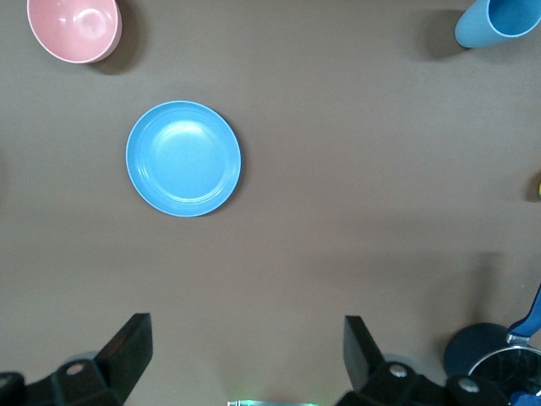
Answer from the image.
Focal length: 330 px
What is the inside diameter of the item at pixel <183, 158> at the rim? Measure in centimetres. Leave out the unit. 18.6
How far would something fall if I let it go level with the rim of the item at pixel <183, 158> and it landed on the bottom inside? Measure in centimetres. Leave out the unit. 1.6
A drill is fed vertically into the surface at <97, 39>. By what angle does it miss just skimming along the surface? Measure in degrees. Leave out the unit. 80
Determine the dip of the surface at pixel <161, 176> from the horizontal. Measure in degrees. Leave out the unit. 1
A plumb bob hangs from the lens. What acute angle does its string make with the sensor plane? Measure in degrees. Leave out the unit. 78
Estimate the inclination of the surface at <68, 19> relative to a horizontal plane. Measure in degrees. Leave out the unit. 21
